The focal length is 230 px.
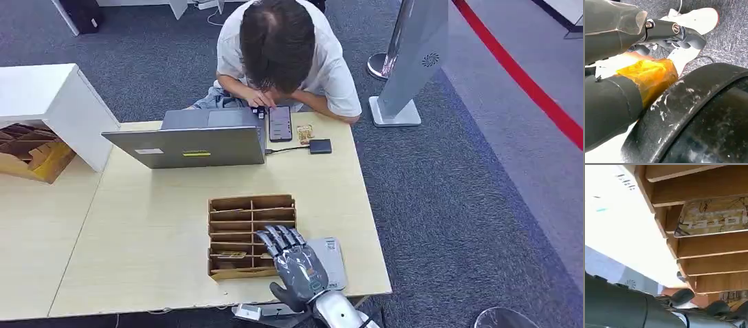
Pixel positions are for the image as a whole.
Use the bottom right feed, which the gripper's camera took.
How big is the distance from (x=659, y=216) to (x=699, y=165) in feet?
0.171

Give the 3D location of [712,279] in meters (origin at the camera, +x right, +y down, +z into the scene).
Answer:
(0.047, 0.035, 0.238)

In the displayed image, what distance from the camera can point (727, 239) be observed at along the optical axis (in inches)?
7.85

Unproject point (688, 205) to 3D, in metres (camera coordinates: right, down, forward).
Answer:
(0.016, -0.029, 0.164)

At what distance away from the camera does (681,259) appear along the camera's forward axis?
21.6 cm

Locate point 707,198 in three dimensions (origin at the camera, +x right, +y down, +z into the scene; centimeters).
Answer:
(2.8, -3.4, 15.9)

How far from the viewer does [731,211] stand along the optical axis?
141 mm

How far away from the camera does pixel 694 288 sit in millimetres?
239

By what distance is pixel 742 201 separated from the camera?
14.6cm

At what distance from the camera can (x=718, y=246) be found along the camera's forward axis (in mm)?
199

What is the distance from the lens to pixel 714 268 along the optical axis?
214 millimetres

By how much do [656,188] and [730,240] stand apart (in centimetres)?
7.6

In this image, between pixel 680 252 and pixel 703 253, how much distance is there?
2.0 centimetres

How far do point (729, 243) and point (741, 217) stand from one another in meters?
0.066

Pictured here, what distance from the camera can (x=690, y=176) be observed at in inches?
6.92

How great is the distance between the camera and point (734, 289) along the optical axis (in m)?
0.224
